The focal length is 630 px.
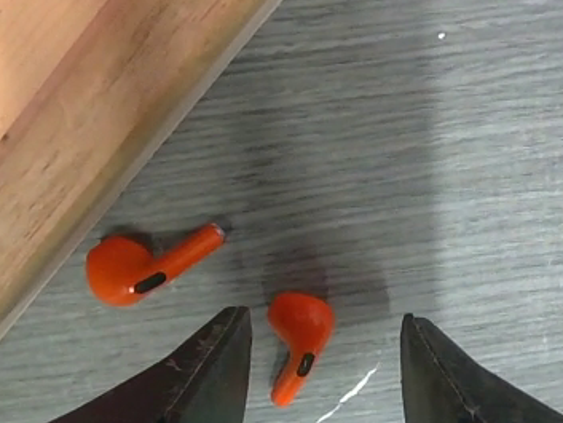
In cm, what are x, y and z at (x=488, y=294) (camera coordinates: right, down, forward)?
(5.4, 2.2, 15.8)

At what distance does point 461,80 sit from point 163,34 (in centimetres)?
7.9

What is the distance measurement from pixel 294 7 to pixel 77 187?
68mm

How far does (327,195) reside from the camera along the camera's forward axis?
15.1 centimetres

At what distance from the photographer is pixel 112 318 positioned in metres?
0.160

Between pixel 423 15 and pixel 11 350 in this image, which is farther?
pixel 11 350

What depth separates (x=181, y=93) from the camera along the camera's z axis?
9.7 centimetres

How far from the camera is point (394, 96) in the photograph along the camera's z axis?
145 mm

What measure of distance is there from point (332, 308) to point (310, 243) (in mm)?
19

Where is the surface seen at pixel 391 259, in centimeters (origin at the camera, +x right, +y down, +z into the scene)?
(2.8, 1.2, 15.6)

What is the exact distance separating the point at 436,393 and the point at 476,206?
0.229 ft

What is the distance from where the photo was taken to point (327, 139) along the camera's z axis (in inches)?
5.83

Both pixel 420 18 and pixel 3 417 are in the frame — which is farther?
pixel 3 417

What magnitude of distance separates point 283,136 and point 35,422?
0.101m

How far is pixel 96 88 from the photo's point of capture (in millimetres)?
94

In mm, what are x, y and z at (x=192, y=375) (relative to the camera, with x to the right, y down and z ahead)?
(-14, 26, 100)

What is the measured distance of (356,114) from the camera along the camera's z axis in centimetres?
14.6

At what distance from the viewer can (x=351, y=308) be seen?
0.521 ft

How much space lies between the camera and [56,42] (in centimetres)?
13.8

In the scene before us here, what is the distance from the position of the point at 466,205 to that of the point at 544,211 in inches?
0.80
